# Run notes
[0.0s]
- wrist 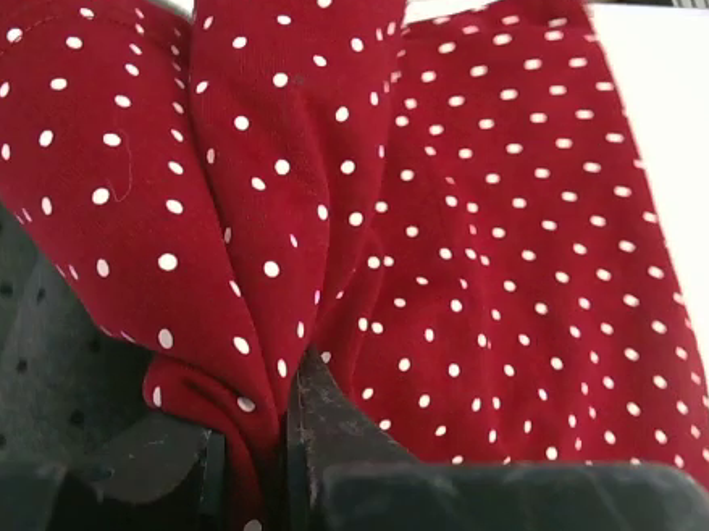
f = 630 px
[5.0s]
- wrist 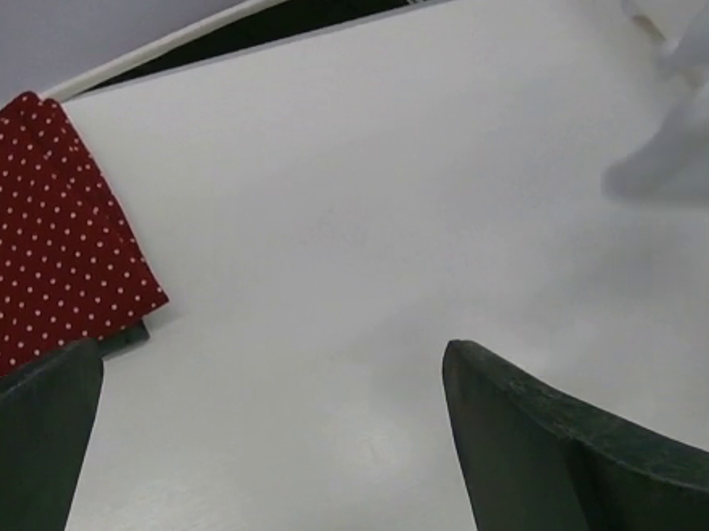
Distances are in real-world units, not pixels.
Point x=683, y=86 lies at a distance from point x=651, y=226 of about 196 mm.
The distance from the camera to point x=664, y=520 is 66 mm.
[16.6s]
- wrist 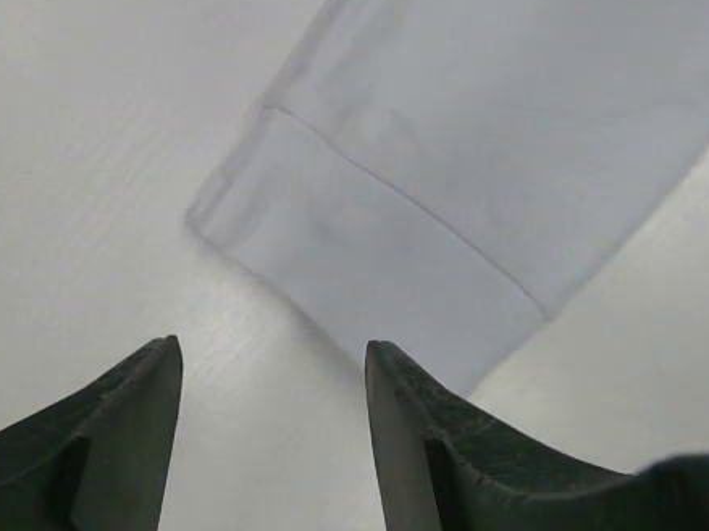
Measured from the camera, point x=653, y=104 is 277 mm away.
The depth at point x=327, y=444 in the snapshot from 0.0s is 82 mm.
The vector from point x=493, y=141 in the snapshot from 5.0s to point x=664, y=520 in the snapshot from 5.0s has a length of 584 mm.
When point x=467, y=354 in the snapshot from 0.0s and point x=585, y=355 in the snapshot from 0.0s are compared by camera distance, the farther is point x=585, y=355 in the snapshot from 0.0s.
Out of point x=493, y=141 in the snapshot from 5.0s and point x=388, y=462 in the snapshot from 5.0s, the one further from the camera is point x=493, y=141 in the snapshot from 5.0s.
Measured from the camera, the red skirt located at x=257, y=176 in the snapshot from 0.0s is 111 mm away.
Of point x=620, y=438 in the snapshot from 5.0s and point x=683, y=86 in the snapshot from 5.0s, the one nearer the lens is point x=620, y=438 in the snapshot from 5.0s.
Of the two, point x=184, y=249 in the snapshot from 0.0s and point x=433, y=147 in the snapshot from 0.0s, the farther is point x=433, y=147 in the snapshot from 0.0s.
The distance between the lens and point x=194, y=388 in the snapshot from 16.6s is 284 mm.
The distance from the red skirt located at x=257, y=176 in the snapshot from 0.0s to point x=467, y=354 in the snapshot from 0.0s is 88 mm.
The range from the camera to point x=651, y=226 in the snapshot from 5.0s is 615 mm.
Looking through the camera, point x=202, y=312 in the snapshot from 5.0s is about 489 mm away.
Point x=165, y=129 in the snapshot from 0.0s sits 109 mm from the camera.
